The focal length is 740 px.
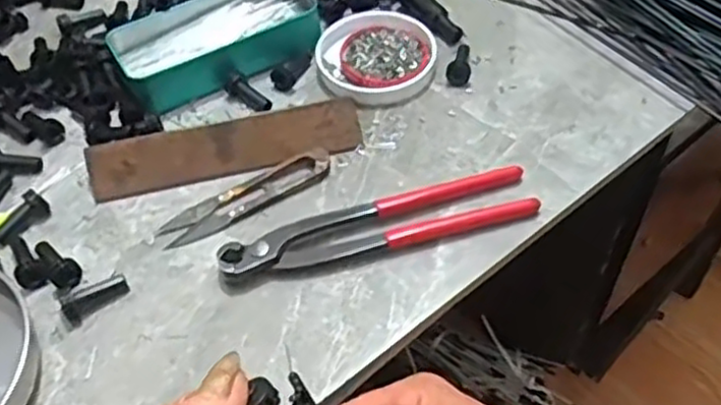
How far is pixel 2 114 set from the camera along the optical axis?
547mm

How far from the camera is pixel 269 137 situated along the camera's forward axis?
510mm

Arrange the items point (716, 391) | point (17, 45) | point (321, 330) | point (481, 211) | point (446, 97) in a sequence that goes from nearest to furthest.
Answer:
point (321, 330), point (481, 211), point (446, 97), point (17, 45), point (716, 391)

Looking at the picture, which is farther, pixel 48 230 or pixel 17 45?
pixel 17 45

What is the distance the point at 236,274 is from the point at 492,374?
0.832 meters

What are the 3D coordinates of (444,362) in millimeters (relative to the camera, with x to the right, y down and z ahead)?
(142, 269, 1236)

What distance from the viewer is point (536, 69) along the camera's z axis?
1.822ft

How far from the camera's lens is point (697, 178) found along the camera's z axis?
1506 millimetres

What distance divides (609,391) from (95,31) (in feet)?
3.187

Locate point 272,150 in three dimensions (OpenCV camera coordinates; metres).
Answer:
(-0.061, -0.036, 0.511)

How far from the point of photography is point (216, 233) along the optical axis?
47.5 cm

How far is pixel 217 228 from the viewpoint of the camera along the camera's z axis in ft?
1.563

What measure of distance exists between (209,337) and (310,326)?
0.058m

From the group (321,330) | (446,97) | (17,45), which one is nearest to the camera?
(321,330)

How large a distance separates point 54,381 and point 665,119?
43.3cm

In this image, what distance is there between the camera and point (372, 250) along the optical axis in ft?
1.478

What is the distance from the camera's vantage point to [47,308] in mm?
445

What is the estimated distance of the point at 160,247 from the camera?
471 millimetres

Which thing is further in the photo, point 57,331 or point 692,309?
point 692,309

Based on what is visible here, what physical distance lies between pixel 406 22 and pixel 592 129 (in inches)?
6.57

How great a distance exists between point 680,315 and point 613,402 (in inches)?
8.86

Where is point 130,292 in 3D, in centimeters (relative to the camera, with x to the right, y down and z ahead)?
(-13.9, 5.4, 45.1)

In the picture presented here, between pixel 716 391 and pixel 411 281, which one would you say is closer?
pixel 411 281
